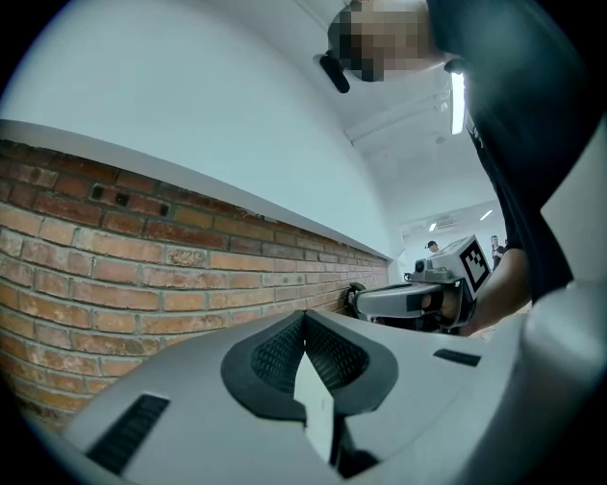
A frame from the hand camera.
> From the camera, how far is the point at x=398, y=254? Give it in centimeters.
252.7 cm.
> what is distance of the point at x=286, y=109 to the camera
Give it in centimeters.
53.7 cm.
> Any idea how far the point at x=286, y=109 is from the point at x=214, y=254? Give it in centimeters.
70.6 cm.
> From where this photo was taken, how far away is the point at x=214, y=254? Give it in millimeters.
392 mm.
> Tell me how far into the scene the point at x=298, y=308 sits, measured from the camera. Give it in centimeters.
61.2 cm.
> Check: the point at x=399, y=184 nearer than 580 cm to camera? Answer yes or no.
Yes.
